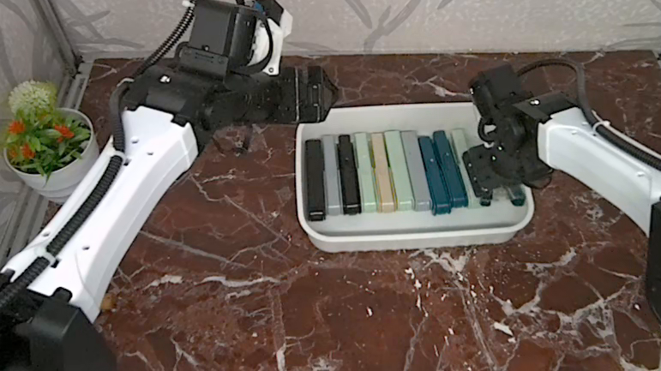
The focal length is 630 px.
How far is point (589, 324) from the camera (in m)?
0.898
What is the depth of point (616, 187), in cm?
60.0
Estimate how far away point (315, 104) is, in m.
0.726
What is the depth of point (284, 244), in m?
0.977
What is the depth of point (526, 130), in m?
0.707
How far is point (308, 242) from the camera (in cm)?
96.5
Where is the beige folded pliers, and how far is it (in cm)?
(386, 198), 99.1 cm
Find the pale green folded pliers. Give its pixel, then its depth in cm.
(394, 142), 106.0 cm
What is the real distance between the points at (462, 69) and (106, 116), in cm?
66.8
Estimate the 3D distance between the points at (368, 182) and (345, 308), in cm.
20.1
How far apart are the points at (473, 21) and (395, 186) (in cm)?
40.0
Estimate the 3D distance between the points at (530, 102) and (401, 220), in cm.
34.6
